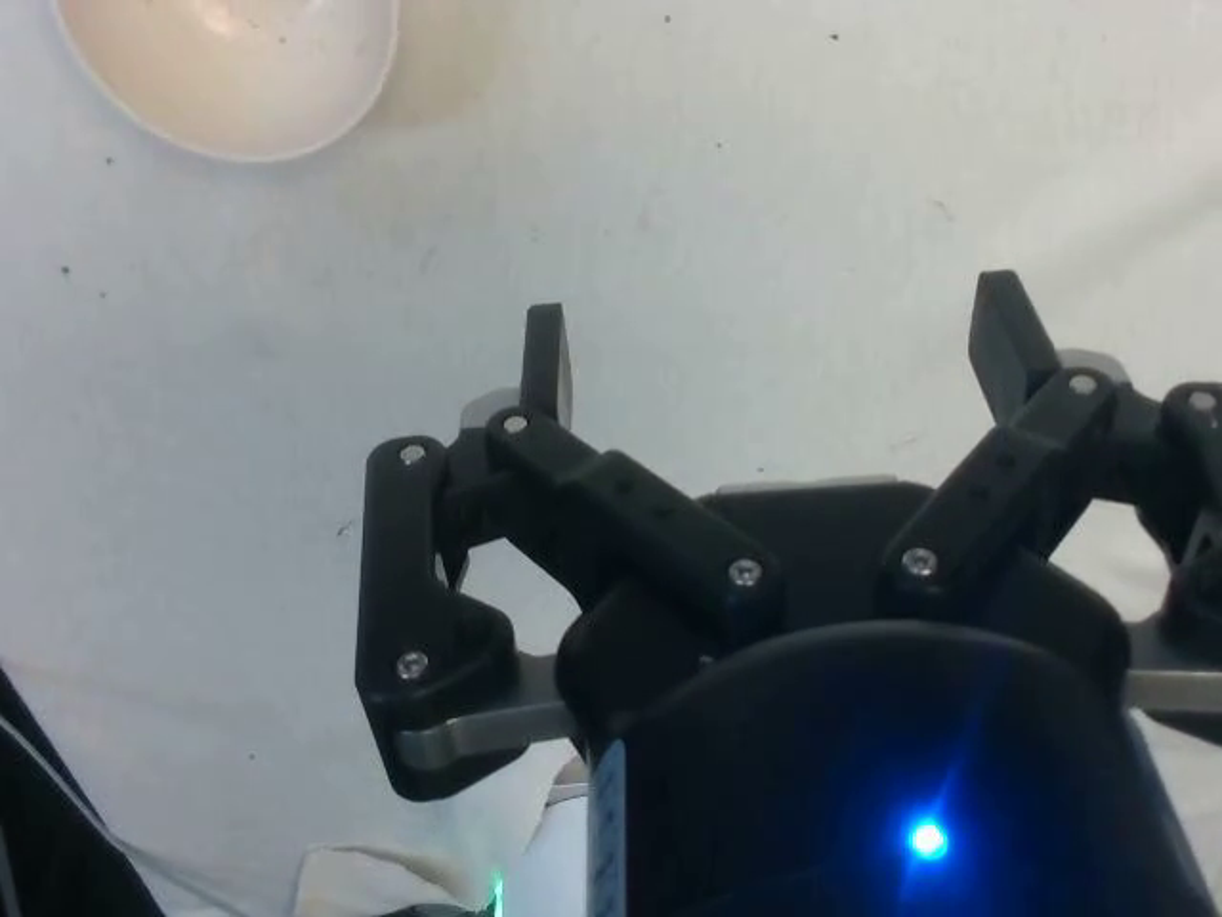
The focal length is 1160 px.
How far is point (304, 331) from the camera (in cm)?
55.1
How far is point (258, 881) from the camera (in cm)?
84.9
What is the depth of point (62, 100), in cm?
47.9
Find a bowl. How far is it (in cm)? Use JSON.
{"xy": [231, 65], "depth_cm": 45.7}
